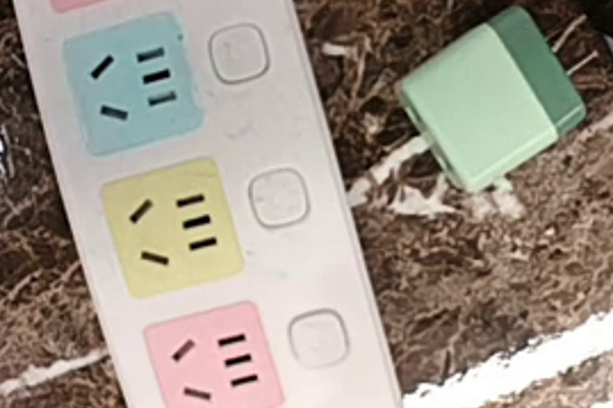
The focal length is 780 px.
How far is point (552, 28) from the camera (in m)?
0.25
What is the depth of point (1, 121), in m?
0.24
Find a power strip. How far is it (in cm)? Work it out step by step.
Pixel: (201, 183)
Opposite edges: (70, 216), (329, 144)
Apparent size = √((329 - 70)² + (216 - 144)²) = 269 px
Physical size ≈ 7.6 cm
Depth = focal length × physical size / apparent size = 780 × 7.6 / 269 = 22.0 cm
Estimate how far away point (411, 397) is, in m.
0.24
